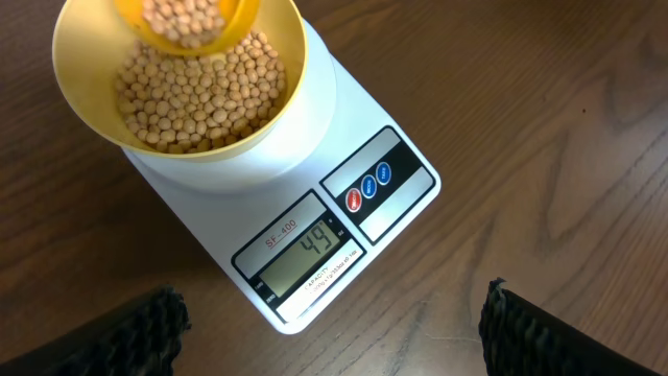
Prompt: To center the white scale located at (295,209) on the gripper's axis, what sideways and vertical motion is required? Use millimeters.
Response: It's 26 mm to the left and 35 mm down in the gripper's frame.

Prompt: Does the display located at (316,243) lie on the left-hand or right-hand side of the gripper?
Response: For the display located at (316,243), it's left.

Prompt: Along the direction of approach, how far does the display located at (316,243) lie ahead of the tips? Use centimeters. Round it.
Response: Roughly 11 cm.

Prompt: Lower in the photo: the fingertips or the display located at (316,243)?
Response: The fingertips are lower in the photo.

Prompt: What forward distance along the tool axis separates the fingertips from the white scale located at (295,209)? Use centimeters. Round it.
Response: 12 cm along the approach axis.

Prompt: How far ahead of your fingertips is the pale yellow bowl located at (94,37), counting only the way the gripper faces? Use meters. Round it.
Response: About 0.11 m along the axis.

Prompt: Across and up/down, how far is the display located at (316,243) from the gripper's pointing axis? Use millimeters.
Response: The sideways and vertical offset from the gripper's axis to the display located at (316,243) is 13 mm to the left and 55 mm down.

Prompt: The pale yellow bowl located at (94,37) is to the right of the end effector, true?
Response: no

